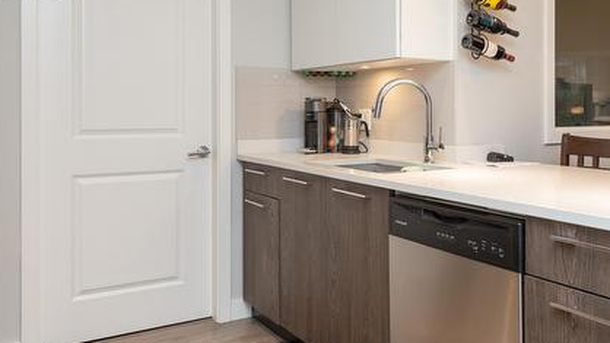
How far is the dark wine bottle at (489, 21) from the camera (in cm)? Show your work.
Edge pixels: (466, 15), (519, 33)
Physical size ≈ 25.0 cm
Size in pixels = √((519 − 466)² + (33 − 15)²) = 56 px
Focal length ≈ 570 px
Depth = focal length × physical size ÷ size in pixels = 570 × 25.0 ÷ 56 = 254.5 cm
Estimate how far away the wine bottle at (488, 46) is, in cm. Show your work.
Edge pixels: (461, 45), (514, 55)
Physical size ≈ 23.7 cm
Size in pixels = √((514 − 461)² + (55 − 45)²) = 54 px
Depth = focal length × physical size ÷ size in pixels = 570 × 23.7 ÷ 54 = 250.2 cm
